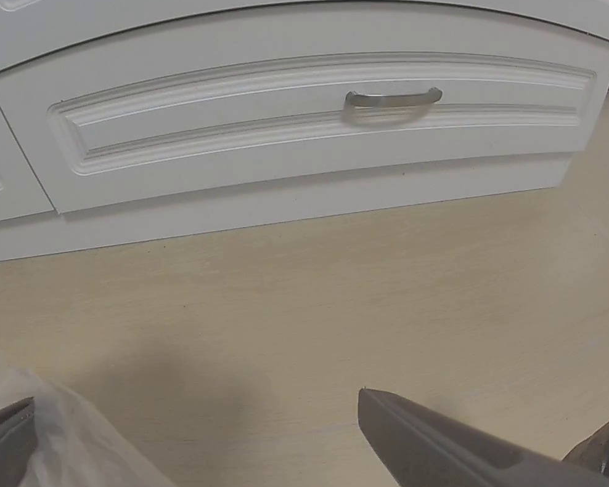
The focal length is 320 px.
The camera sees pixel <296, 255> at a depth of 39 cm.
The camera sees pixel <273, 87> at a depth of 29 cm.
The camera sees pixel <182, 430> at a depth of 25 cm.
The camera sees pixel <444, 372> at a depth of 30 cm.
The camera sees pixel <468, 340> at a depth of 33 cm.
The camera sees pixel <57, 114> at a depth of 23 cm.
